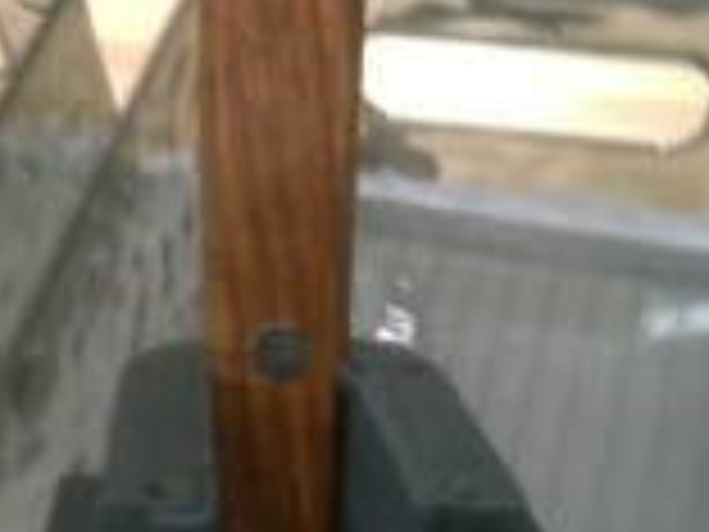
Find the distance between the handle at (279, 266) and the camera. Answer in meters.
That's 0.08 m.
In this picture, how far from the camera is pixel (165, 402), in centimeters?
8 cm from the camera.
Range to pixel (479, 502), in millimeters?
About 71 mm from the camera.
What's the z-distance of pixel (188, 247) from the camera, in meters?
It's about 0.26 m away.
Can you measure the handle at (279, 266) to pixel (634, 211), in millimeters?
Just about 212 mm.
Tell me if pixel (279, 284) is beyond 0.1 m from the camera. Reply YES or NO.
NO
